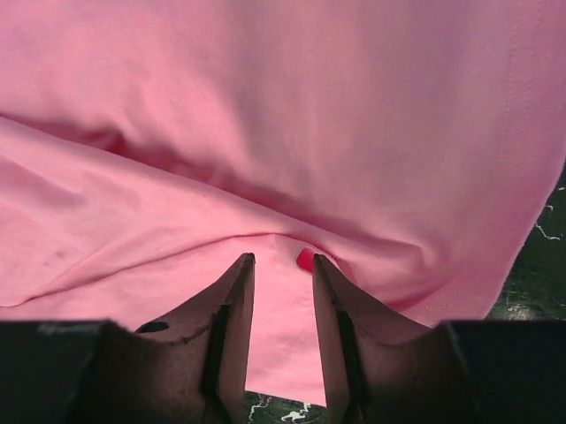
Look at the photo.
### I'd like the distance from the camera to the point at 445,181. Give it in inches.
about 6.2 in

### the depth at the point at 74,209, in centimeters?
about 19.0 cm

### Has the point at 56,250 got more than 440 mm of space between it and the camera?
no

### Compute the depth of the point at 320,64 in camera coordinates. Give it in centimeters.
about 14.7 cm

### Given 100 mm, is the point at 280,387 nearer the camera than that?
no

